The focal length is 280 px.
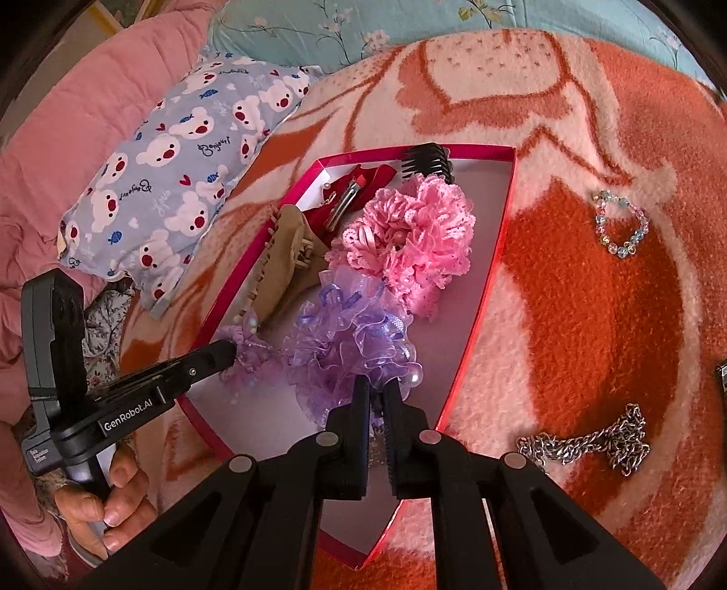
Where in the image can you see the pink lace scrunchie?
[409,241]

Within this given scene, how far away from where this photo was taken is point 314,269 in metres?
0.210

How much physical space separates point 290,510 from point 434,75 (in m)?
0.454

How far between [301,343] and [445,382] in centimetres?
7.5

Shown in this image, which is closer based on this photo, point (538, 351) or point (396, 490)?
point (396, 490)

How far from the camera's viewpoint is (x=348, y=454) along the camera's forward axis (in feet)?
0.249

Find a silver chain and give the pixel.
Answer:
[591, 445]

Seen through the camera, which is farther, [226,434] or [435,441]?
[226,434]

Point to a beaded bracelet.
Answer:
[620,223]

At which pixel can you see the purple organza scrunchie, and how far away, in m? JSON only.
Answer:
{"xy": [350, 345], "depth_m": 0.123}

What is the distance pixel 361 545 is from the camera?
0.108m

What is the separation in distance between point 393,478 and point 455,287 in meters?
0.123

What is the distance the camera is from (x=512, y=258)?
164 millimetres

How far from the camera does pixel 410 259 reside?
13.7cm

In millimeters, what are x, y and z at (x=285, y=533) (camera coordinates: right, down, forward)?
(-18, 47, 44)

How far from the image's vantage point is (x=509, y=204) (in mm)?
149

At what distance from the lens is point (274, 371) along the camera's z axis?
7.43 inches

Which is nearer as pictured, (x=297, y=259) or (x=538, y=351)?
(x=538, y=351)

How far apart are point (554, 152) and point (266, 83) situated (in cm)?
49.0

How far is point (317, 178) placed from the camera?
11.22 inches

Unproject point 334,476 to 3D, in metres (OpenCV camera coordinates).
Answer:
(-0.010, 0.047, 0.069)
